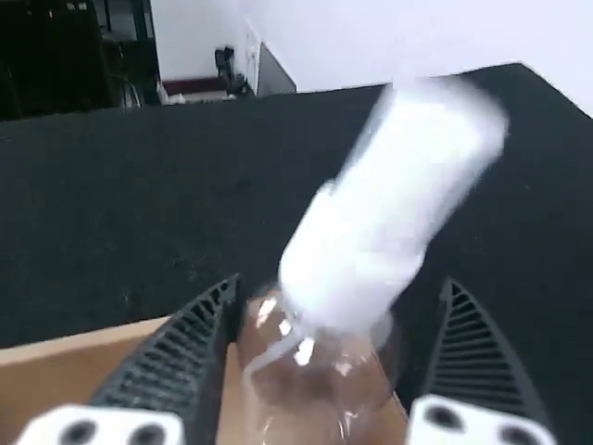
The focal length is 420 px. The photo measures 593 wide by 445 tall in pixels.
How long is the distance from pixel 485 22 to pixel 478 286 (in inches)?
14.34

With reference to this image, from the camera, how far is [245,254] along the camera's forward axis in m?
0.23

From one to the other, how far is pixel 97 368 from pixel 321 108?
0.25 m

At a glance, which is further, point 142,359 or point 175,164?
point 175,164

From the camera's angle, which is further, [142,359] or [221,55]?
[221,55]

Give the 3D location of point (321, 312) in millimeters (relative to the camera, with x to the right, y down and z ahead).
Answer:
(7, 22, 99)

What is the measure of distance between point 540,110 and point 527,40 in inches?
4.57

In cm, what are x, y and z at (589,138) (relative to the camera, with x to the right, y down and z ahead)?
(23.4, -6.2, 33.0)

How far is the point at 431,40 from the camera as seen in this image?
0.56m

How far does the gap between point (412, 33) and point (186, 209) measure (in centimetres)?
48.6

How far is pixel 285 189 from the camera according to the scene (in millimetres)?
266

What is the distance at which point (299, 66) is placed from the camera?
3.394ft

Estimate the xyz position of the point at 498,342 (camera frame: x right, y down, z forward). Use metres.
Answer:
(0.046, 0.028, 0.094)

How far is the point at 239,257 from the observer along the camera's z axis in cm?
22.8

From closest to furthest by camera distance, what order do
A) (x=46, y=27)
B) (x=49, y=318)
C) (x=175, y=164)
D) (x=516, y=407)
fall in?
1. (x=516, y=407)
2. (x=49, y=318)
3. (x=175, y=164)
4. (x=46, y=27)

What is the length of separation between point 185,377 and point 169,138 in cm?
23.3

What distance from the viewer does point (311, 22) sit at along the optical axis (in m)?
0.92

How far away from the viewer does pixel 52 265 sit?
21.5 cm

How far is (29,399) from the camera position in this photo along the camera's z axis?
0.15 metres

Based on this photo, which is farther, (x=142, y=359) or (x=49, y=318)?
(x=49, y=318)

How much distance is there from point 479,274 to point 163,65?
149.2 centimetres

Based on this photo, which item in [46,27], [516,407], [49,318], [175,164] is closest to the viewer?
[516,407]

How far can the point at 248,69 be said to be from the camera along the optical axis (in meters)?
1.44
